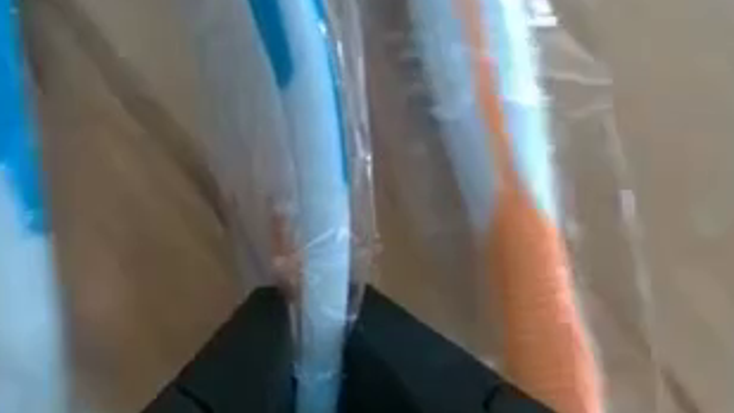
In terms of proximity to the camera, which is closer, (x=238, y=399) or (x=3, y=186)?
(x=238, y=399)

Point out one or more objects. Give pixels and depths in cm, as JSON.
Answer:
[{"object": "blue toothbrush", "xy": [276, 62], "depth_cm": 9.8}]

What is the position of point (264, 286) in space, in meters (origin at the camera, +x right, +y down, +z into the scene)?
(-0.014, 0.011, 0.106)

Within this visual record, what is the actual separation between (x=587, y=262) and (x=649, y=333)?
13mm

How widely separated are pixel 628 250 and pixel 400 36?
4.3 cm

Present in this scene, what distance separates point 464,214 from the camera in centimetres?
11.0

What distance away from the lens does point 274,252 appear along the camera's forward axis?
0.106m

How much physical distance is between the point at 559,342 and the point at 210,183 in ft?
0.179

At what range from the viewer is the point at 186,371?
7.5 cm

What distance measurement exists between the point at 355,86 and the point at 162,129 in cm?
3.0

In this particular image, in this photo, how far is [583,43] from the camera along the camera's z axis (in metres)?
0.105

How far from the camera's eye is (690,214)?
11.0 centimetres

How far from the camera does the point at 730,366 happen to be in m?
0.115

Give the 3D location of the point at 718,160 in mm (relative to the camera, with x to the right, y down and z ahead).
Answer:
(45, -6, 108)

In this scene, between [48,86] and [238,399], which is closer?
[238,399]

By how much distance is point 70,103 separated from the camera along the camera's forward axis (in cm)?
11.1

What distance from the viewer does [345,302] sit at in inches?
3.83
